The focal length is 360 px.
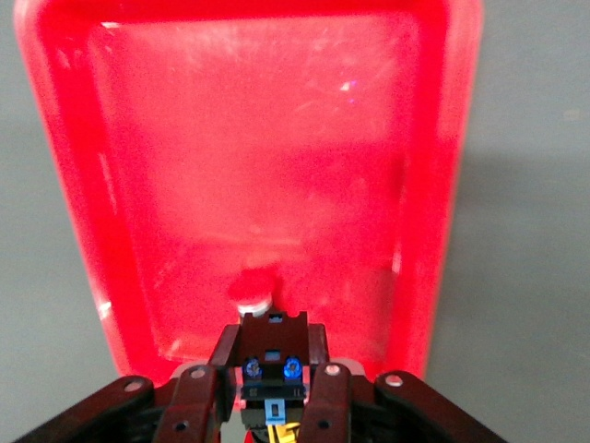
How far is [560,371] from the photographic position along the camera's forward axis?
27.9 centimetres

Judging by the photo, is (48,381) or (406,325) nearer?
(406,325)

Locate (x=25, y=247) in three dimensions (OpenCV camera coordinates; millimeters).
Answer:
(-248, 20, 322)

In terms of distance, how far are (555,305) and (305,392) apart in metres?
0.22

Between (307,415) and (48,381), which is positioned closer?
(307,415)

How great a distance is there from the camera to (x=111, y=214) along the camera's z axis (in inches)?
11.10

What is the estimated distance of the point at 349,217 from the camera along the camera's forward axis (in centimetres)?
25.8

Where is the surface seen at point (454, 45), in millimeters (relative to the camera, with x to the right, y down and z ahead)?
(82, -93, 184)

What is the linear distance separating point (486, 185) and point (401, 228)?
0.06 meters

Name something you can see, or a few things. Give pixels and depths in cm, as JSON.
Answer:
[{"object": "red tray", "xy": [443, 185], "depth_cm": 21.5}, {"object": "red button", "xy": [252, 288], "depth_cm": 28.8}]

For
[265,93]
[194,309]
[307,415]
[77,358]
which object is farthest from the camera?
[77,358]

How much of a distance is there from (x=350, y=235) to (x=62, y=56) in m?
0.23

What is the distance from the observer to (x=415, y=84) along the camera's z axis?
21.6 centimetres

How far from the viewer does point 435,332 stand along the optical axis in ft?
0.93

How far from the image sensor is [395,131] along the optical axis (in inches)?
9.04

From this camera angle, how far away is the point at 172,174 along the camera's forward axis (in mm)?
268

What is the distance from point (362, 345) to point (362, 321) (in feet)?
0.08

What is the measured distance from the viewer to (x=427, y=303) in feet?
0.80
